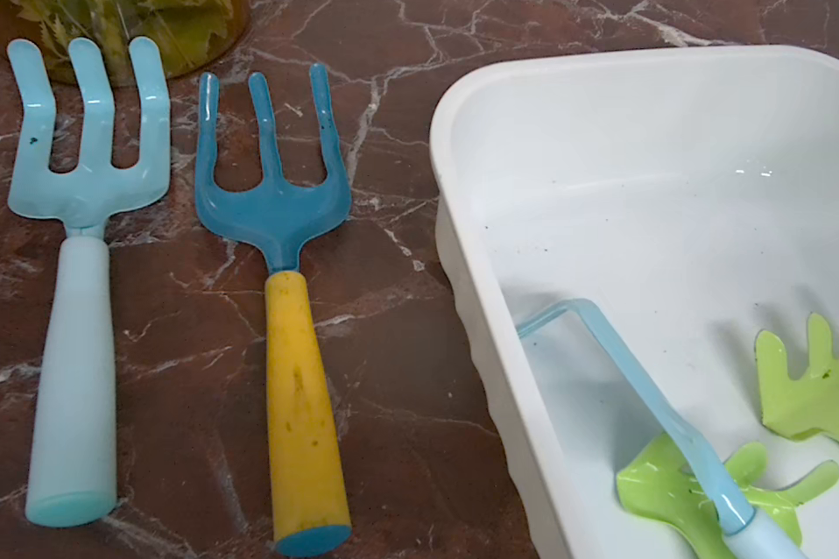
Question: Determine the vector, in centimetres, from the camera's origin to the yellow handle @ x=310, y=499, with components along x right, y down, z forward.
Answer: (-3.8, 7.0, 19.3)

